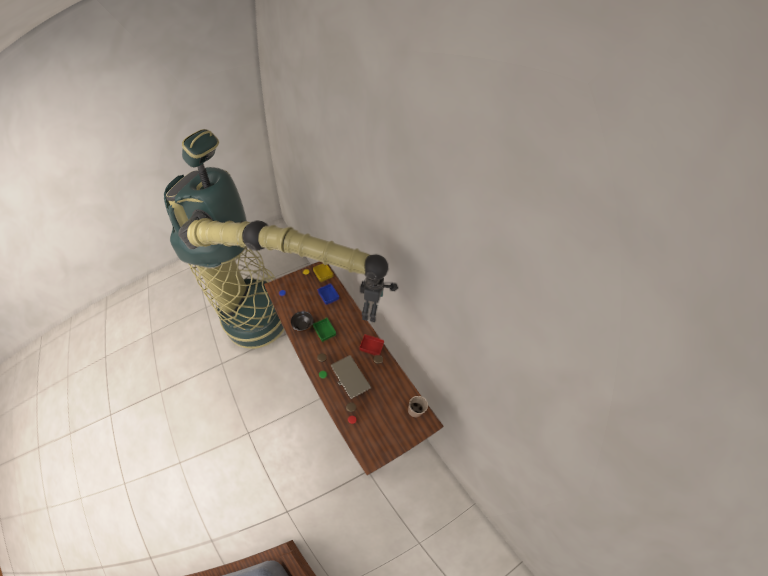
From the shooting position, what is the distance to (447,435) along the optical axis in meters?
1.505

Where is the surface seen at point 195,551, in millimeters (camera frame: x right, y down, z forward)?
(-1236, 1728, 1157)

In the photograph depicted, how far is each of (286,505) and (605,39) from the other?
235.2 centimetres

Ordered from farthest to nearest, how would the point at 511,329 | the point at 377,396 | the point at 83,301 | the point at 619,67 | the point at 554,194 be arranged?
the point at 83,301, the point at 377,396, the point at 511,329, the point at 554,194, the point at 619,67

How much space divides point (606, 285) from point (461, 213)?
1.386ft

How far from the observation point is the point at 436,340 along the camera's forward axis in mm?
1194

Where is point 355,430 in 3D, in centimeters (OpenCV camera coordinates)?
(-11.6, 58.0, 113.4)

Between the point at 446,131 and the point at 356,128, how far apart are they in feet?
1.647

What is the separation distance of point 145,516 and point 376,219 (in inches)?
99.15

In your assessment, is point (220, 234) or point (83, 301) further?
point (83, 301)

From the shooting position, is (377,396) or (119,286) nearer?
(377,396)

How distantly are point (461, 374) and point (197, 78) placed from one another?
2677 mm

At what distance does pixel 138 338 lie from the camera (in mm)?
2078

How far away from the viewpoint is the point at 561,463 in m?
0.747

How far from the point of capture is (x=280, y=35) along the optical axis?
127.7cm

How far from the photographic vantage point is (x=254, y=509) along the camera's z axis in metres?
1.440

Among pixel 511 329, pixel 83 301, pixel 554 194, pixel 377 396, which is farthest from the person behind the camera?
pixel 83 301

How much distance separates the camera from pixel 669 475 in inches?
15.15

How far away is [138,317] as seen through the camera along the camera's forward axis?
2.207 m

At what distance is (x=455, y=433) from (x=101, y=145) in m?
3.213

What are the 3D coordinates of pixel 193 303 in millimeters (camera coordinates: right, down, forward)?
(-1731, 141, 2369)

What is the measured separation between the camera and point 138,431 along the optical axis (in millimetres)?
1595

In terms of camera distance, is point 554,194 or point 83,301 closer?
point 554,194
